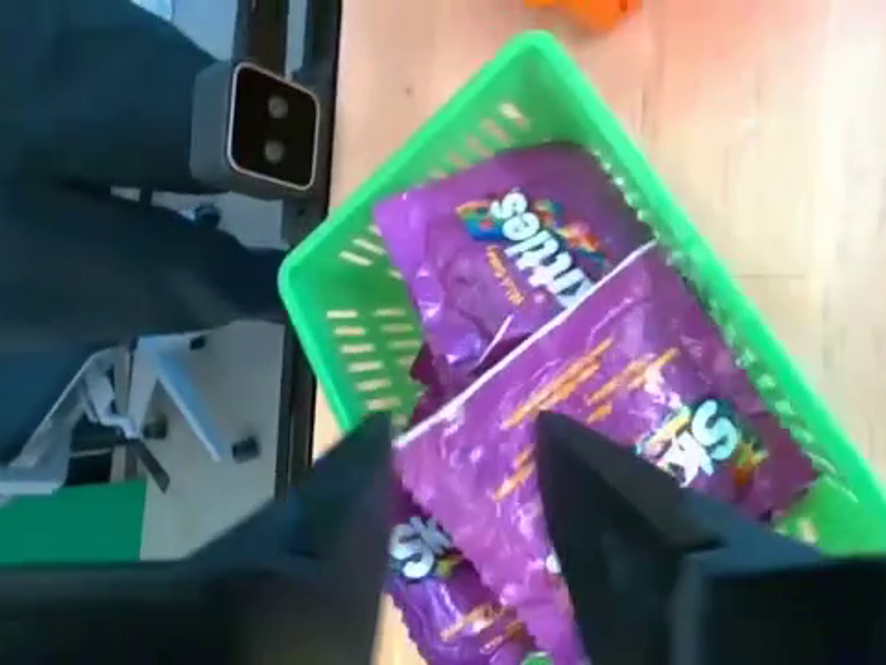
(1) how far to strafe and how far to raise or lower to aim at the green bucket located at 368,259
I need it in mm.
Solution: left 28, then up 8
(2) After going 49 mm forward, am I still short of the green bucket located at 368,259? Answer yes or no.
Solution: yes
